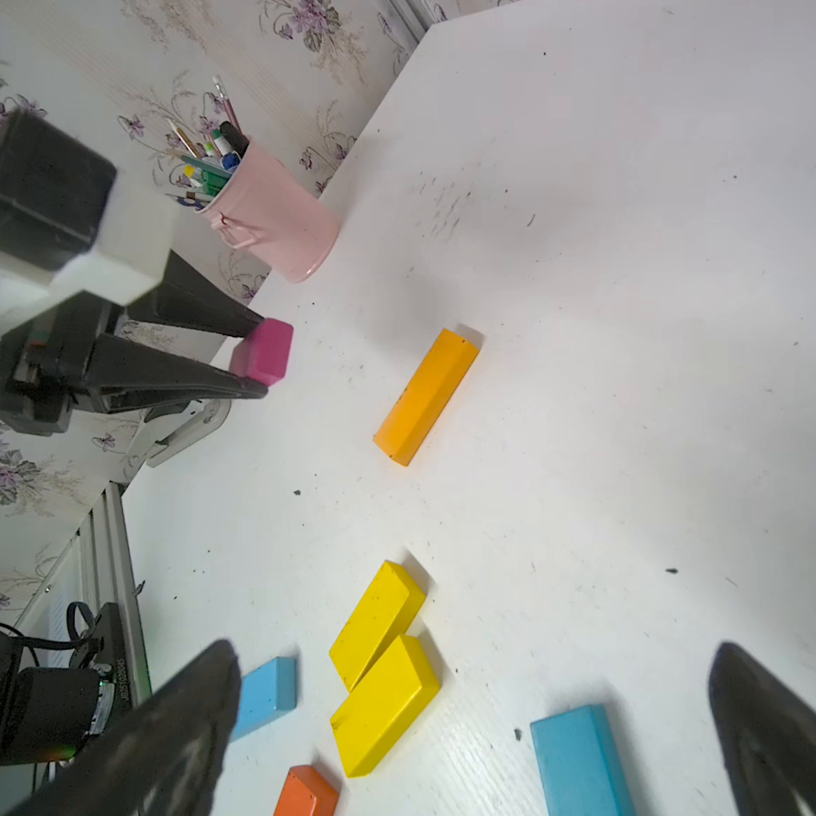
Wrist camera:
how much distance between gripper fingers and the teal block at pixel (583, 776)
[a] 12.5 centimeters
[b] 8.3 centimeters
[a]

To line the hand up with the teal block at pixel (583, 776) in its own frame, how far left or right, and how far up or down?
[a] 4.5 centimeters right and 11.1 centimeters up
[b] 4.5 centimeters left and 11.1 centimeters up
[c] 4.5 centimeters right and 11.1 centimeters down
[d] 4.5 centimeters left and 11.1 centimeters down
[c]

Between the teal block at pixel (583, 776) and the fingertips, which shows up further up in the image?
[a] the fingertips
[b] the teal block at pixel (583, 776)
[a]

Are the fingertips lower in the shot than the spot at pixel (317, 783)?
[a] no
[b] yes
[a]

